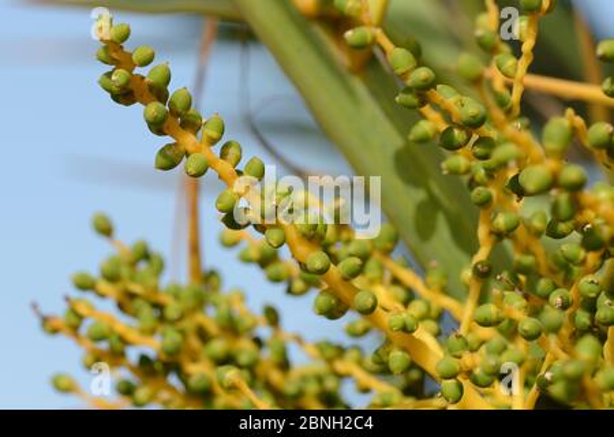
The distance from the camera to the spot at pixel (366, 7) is 0.589m.
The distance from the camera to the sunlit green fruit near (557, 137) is 0.473m.
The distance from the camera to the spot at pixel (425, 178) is 0.621m.
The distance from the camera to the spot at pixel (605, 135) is 0.505m.
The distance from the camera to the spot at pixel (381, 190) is 0.622m.
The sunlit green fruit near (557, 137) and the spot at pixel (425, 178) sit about 0.151m from each other.
